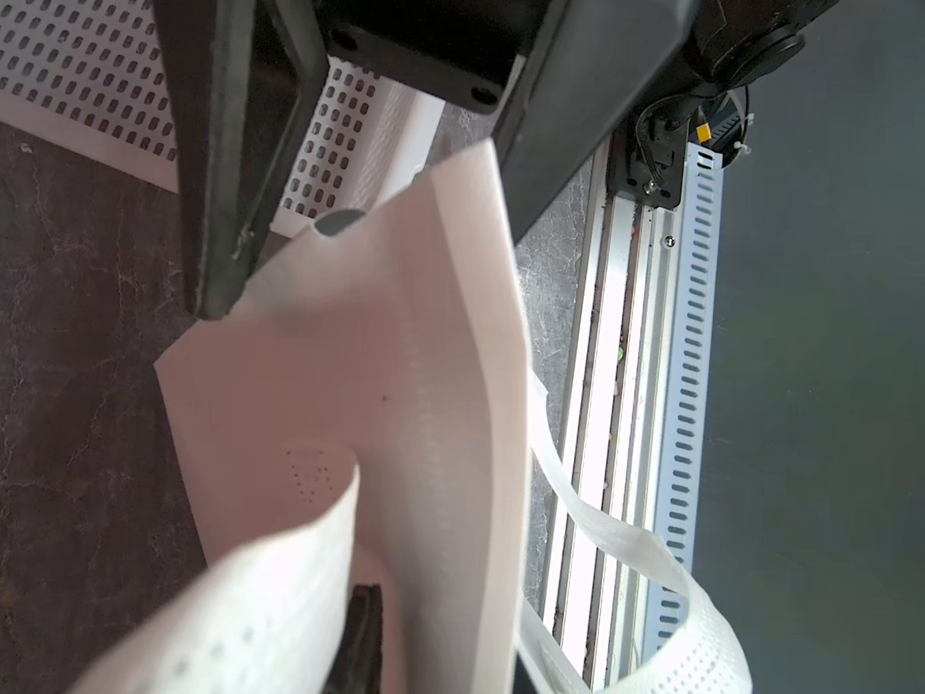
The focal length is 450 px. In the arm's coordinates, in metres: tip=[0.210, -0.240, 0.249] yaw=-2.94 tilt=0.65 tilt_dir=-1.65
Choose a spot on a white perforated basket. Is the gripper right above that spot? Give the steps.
White perforated basket: at (23, 36)
Spot straight below the gripper: (354, 475)
Gap right in the picture ≈ -0.232 m
Gap up in the picture ≈ 0.286 m
Picture right, in the arm's axes = (cos(yaw), sin(yaw)) = (cos(-2.94), sin(-2.94)) = (-0.980, -0.200)
Picture up, in the arm's axes = (-sin(yaw), cos(yaw)) = (0.200, -0.980)
Move = gap right × picture right + gap up × picture up = -0.232 × (-0.980, -0.200) + 0.286 × (0.200, -0.980) = (0.285, -0.234) m
Target = tip + move = (0.210, -0.240) + (0.285, -0.234) = (0.495, -0.474) m
Distance to move = √(0.285² + (-0.234)²) = 0.369 m
Lined up (within 0.02 m)? 0.369 ≥ 0.02, so no
